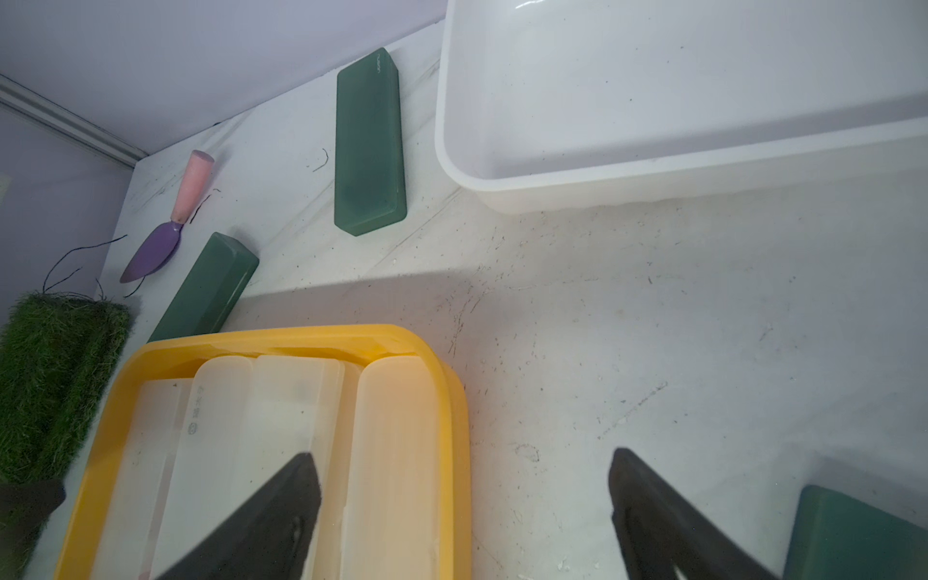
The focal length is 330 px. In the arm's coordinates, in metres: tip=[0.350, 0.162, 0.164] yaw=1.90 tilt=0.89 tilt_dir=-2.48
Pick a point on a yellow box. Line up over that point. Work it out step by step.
Yellow box: pixel (166, 359)
Where the gripper would land: (540, 439)
Gap right in the image ≈ -0.336 m
Gap up in the image ≈ 0.058 m
Image right, in the arm's axes = (cos(yaw), sin(yaw)) = (cos(1.90), sin(1.90)) = (-0.323, 0.946)
Image up, in the arm's axes = (-sin(yaw), cos(yaw)) = (-0.946, -0.323)
Move = gap right × image right + gap up × image up = -0.336 × (-0.323, 0.946) + 0.058 × (-0.946, -0.323) = (0.054, -0.337) m
Target = tip + move = (0.350, 0.162) + (0.054, -0.337) = (0.404, -0.175) m
Distance to move = √(0.054² + (-0.337)²) = 0.341 m
Already lined up (within 0.02 m)? 0.341 ≥ 0.02, so no
